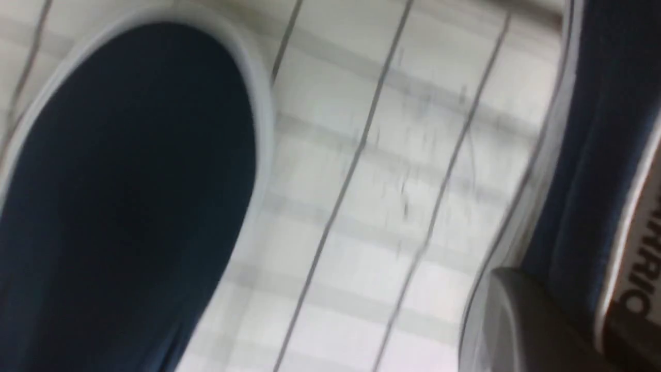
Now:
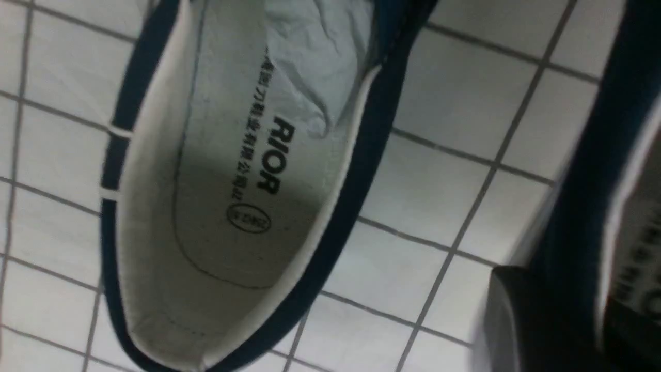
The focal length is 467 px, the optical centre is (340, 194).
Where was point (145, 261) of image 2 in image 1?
out of view
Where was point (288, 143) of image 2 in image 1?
out of view
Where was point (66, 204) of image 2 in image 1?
out of view
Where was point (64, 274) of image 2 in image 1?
out of view
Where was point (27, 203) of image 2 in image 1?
out of view
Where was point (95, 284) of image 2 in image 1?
out of view
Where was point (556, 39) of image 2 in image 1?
[293, 324]
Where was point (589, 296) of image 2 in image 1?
on the gripper
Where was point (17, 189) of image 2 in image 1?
out of view
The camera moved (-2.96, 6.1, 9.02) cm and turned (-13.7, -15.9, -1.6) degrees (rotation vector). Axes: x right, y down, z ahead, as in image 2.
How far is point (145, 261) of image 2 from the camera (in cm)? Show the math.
In image 1: out of view, so can't triangulate
Estimated depth ≈ 13.5 cm
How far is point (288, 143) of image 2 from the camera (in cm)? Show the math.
In image 1: out of view, so can't triangulate
Estimated depth ≈ 16.2 cm
